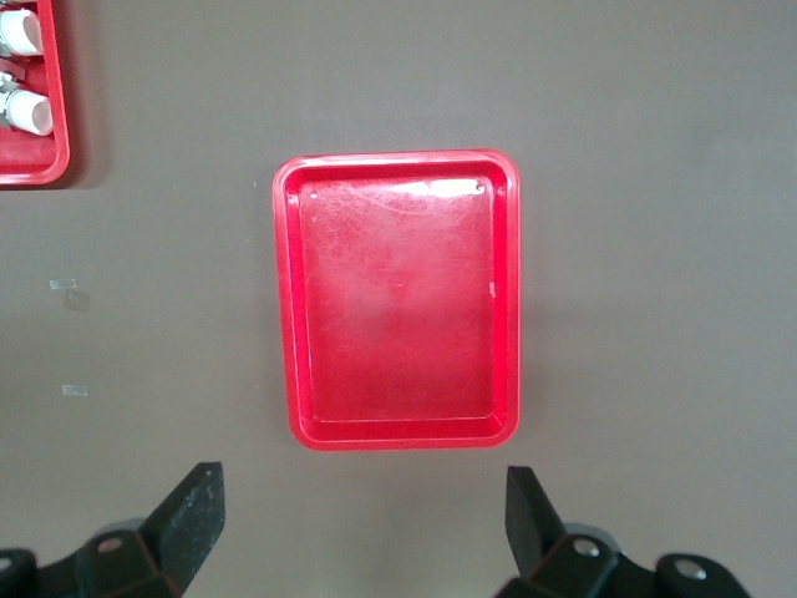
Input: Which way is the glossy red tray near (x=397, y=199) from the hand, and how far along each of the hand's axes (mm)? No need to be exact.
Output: 10 millimetres to the right, 129 millimetres up, 400 millimetres forward
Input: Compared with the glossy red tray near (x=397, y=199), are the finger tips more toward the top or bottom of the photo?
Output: bottom
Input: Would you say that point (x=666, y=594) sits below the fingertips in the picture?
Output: yes
